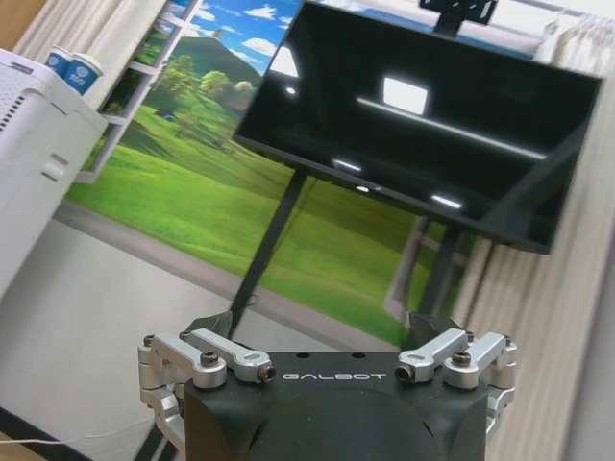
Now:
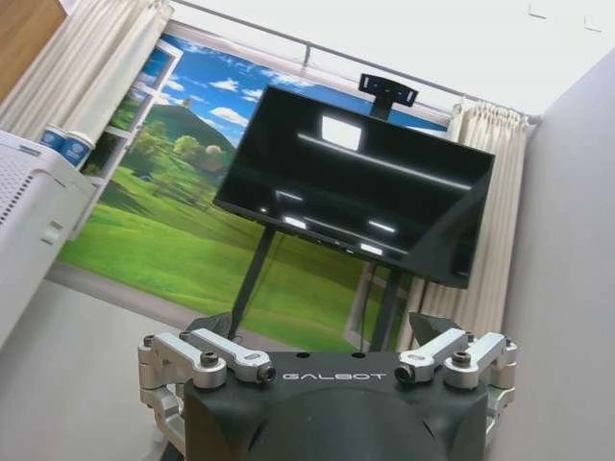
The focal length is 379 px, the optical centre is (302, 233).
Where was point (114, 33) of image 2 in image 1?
out of view
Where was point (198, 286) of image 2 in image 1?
[218, 238]
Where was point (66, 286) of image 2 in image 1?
[80, 230]
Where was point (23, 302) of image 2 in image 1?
[26, 241]
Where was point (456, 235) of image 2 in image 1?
[539, 184]
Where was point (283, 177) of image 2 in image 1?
[316, 108]
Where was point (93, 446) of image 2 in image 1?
[101, 401]
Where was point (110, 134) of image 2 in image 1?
[134, 71]
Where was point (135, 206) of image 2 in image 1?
[155, 148]
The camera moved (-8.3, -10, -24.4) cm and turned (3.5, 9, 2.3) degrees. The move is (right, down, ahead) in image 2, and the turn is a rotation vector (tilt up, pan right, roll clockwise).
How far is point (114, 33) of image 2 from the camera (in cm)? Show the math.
In image 1: out of view, so can't triangulate
Depth ≈ 170.6 cm
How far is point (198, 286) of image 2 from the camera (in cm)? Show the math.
In image 1: (218, 238)
Lens distortion: small
With the camera's turn undone = (218, 238) rotated by (-3.5, -9, -2.3) degrees = (153, 267)
Parallax in x = 153 - 198 = -45 px
Pixels from centre = 153 - 302 = -149 px
Depth = (focal length * move right - pixels from centre * move ahead) / parallax = (379 * (-8.3) - (-149) * (-24.4)) / (-45) = (-3145.7 - 3635.6) / (-45) = -6781.3 / (-45) = 150.7 cm
